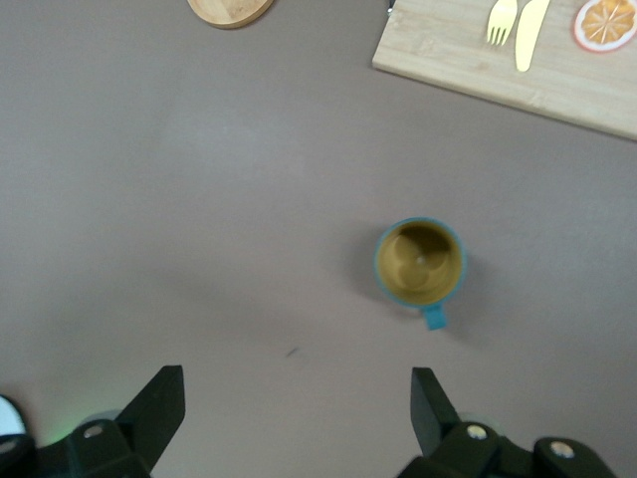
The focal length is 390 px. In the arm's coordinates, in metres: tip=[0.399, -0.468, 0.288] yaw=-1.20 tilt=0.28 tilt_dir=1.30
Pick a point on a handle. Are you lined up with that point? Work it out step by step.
Handle: pixel (434, 316)
Going straight down, the gripper lands at: (370, 313)
Error right in the picture ≈ 0.069 m
Error up in the picture ≈ 0.006 m
Picture right, in the arm's axes = (cos(yaw), sin(yaw)) = (cos(-1.20), sin(-1.20)) = (0.362, -0.932)
Picture up, in the arm's axes = (-sin(yaw), cos(yaw)) = (0.932, 0.362)
Move = error right × picture right + error up × picture up = 0.069 × (0.362, -0.932) + 0.006 × (0.932, 0.362) = (0.031, -0.062) m
Goal = tip + move = (0.399, -0.468) + (0.031, -0.062) = (0.430, -0.530) m
Length of the move = √(0.031² + (-0.062)²) = 0.069 m
Lined up (within 0.02 m)? 0.069 ≥ 0.02, so no
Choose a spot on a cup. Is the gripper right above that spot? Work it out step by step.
Cup: pixel (419, 256)
Going straight down, the gripper lands at: (370, 313)
Error right in the picture ≈ 0.059 m
Error up in the picture ≈ 0.066 m
Picture right, in the arm's axes = (cos(yaw), sin(yaw)) = (cos(-1.20), sin(-1.20)) = (0.362, -0.932)
Picture up, in the arm's axes = (-sin(yaw), cos(yaw)) = (0.932, 0.362)
Move = error right × picture right + error up × picture up = 0.059 × (0.362, -0.932) + 0.066 × (0.932, 0.362) = (0.083, -0.031) m
Goal = tip + move = (0.399, -0.468) + (0.083, -0.031) = (0.482, -0.499) m
Length of the move = √(0.083² + (-0.031)²) = 0.089 m
Lined up (within 0.02 m)? 0.089 ≥ 0.02, so no
